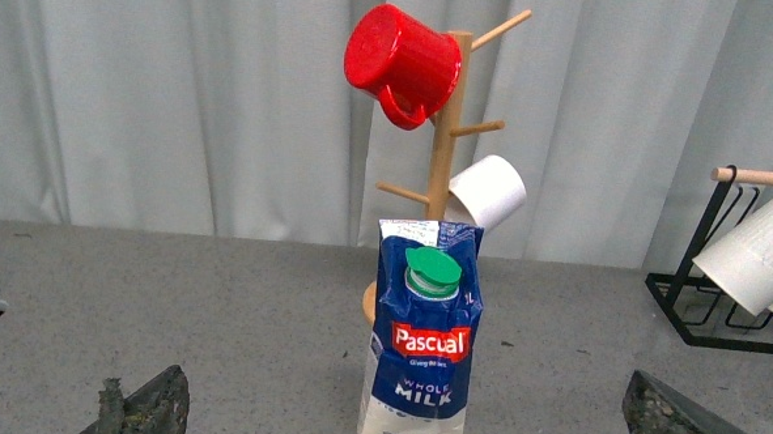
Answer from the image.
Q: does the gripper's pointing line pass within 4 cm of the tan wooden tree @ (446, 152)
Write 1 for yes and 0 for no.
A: 0
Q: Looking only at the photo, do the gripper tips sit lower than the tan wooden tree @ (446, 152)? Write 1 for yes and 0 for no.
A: 1.
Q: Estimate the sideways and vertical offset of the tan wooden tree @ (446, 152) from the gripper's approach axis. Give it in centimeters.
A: Right by 7.6 cm and down by 6.3 cm.
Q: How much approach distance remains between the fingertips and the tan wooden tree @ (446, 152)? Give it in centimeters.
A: 40.4 cm.
